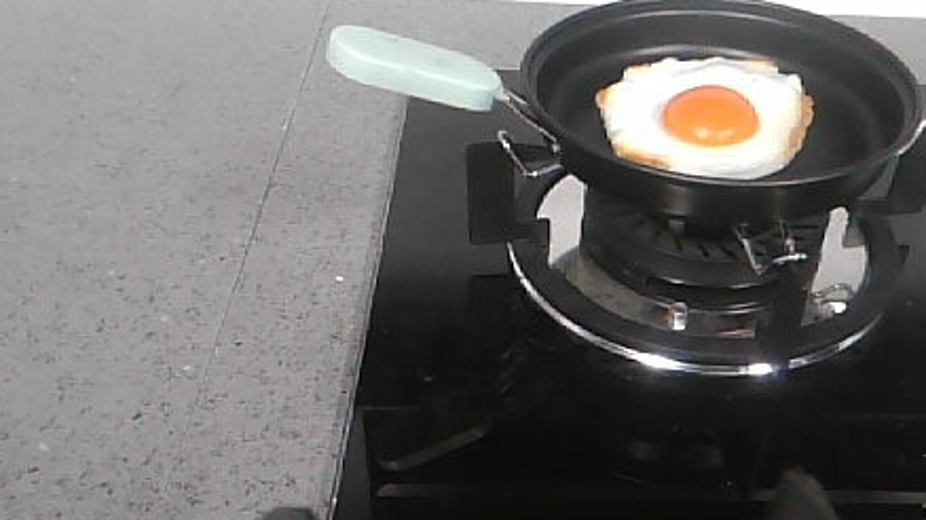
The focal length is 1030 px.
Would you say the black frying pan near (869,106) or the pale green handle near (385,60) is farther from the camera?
black frying pan
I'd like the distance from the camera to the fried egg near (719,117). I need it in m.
0.428
